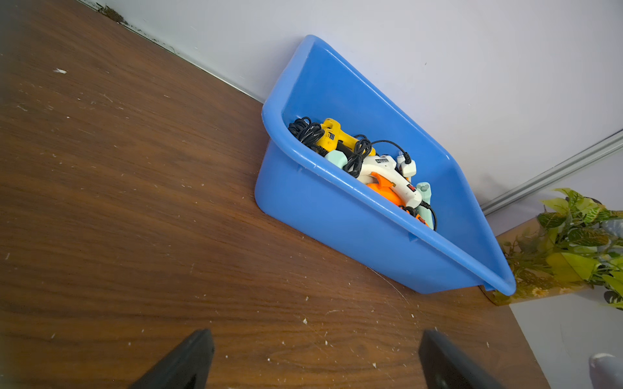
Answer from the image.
Hey, is the yellow glue gun at (334, 134) within 600 millimeters of your fingertips right now? Answer yes or no.
yes

